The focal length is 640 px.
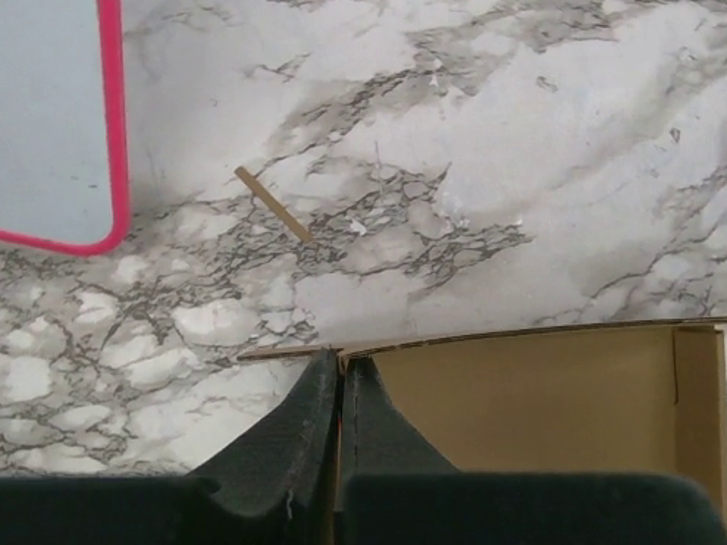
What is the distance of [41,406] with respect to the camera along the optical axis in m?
0.298

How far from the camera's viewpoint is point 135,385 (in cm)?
30.4

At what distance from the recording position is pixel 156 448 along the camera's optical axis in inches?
11.97

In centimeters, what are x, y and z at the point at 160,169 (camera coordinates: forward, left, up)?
(30.9, 9.8, 4.9)

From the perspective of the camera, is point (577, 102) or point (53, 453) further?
point (577, 102)

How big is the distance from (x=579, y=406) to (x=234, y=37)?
0.845 ft

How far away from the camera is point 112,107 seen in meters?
0.222

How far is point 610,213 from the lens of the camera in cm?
34.2

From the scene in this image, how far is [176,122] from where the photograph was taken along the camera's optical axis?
1.022 ft

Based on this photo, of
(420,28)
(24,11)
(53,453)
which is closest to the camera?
(24,11)

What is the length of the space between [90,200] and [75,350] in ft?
0.280

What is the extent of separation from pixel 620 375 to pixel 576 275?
0.058 meters

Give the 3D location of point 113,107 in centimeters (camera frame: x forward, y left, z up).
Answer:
(22.3, 8.7, 5.7)

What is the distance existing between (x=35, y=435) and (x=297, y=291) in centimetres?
13.9

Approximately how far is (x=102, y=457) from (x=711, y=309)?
1.075 feet

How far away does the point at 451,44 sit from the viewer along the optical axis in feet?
1.091

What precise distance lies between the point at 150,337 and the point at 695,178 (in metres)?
0.302

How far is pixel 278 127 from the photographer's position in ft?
1.044

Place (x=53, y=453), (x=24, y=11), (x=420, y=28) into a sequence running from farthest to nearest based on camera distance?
(x=420, y=28) > (x=53, y=453) > (x=24, y=11)

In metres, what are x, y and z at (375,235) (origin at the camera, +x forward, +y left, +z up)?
(0.323, -0.006, 0.018)

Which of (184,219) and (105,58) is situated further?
(184,219)

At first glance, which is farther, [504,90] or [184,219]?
[504,90]

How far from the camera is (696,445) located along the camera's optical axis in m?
0.329
